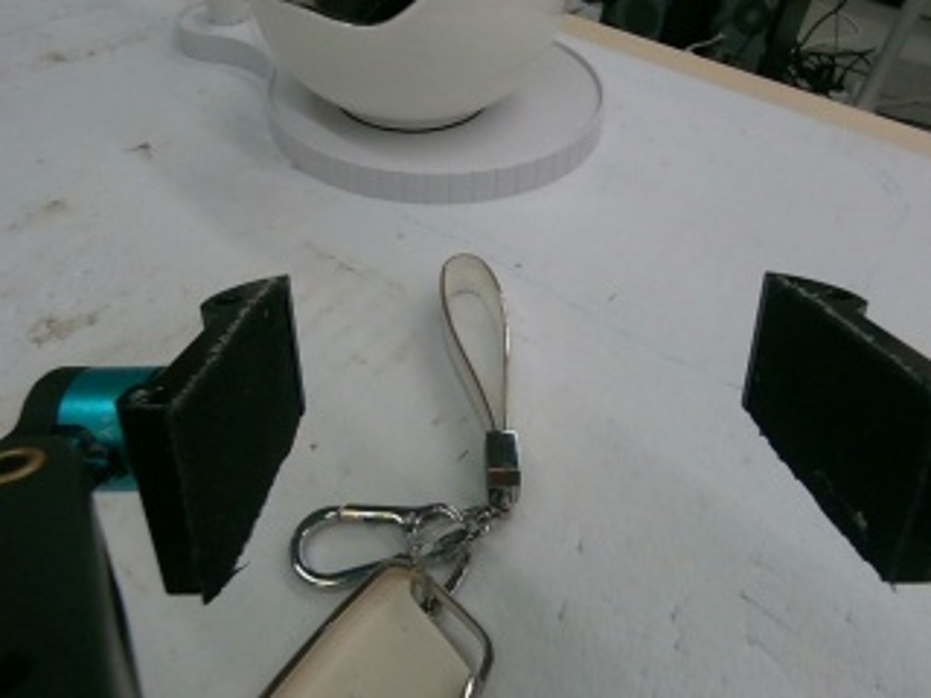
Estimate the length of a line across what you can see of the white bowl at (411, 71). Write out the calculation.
True span ≈ 10.4 cm
Opposite edges: (277, 65), (530, 65)
Apparent span = 530 - 277 = 253 px
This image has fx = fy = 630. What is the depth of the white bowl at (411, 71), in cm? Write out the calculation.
Distance from the camera = focal length × true span / apparent span = 630 × 10.4 / 253 = 25.9 cm
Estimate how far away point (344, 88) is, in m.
0.251
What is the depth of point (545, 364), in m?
0.212
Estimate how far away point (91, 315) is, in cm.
21.7
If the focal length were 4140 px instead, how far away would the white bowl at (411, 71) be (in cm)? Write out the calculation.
Distance from the camera = focal length × true span / apparent span = 4140 × 10.4 / 253 = 170.2 cm
